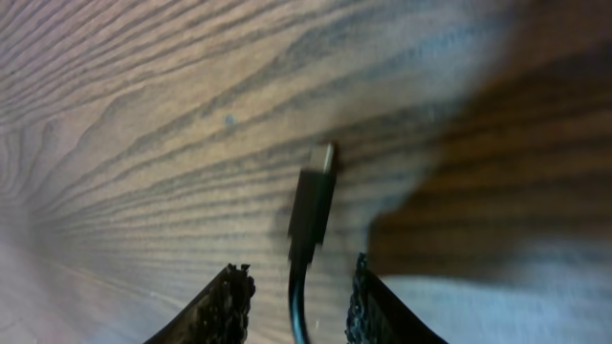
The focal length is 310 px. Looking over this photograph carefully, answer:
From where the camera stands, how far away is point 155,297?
0.681ft

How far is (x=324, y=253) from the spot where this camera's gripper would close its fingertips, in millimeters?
17

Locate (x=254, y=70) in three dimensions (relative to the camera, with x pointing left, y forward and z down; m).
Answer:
(0.014, 0.092, -0.030)

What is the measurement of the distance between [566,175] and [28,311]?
75.2cm

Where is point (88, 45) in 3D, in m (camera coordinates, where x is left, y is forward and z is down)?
(0.090, 0.129, -0.053)

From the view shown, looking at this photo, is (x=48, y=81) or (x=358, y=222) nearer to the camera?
(x=358, y=222)

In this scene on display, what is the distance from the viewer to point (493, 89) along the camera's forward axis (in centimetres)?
6.4

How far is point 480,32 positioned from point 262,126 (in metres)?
0.063

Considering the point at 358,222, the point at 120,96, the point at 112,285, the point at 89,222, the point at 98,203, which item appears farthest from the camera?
the point at 112,285

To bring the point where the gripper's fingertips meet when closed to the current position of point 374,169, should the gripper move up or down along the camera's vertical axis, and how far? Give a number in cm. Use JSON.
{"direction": "up", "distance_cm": 3.5}

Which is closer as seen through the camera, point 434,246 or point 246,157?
point 434,246

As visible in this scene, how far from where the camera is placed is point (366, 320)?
0.260 feet

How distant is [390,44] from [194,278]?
15.1 cm

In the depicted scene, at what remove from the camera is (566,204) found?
0.066 m

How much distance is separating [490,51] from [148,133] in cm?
12.6

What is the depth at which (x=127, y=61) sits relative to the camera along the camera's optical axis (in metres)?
0.121

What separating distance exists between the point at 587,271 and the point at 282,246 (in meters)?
0.088

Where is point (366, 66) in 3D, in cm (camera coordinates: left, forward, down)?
(-1.5, 7.6, -2.5)

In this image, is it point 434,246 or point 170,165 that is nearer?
point 434,246

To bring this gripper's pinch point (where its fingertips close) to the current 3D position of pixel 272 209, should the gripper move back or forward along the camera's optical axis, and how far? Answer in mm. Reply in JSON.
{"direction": "forward", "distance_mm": 19}

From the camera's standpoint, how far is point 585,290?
0.072m

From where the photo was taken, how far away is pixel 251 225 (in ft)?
0.405

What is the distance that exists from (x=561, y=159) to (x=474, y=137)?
0.017 metres

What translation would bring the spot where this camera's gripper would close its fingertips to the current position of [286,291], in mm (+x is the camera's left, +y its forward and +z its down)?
(7, 35, 16)

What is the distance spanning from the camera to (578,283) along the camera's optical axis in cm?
7.2

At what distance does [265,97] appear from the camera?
95 millimetres

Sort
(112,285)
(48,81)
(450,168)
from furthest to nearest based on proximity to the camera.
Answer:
(112,285) > (48,81) > (450,168)
